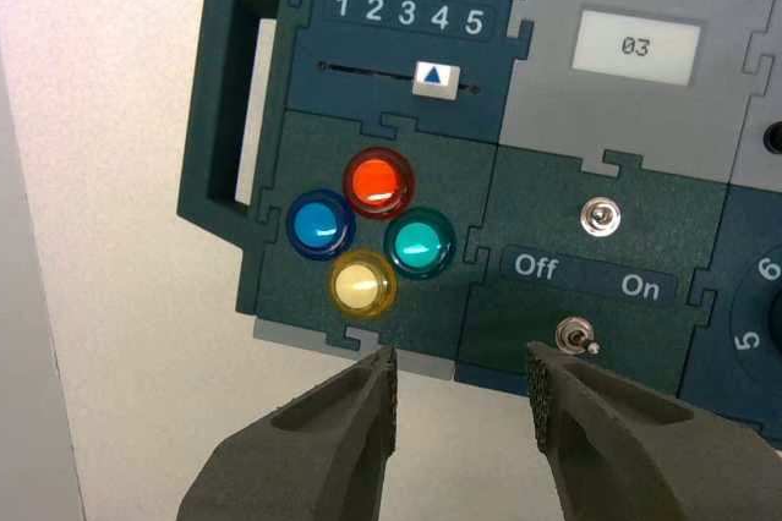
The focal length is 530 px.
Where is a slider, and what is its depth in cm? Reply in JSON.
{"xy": [435, 78], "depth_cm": 24.0}
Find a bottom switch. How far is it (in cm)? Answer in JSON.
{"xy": [578, 335], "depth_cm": 24.0}
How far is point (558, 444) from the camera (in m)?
0.120
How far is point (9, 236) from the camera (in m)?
0.355
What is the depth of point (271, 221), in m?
0.258
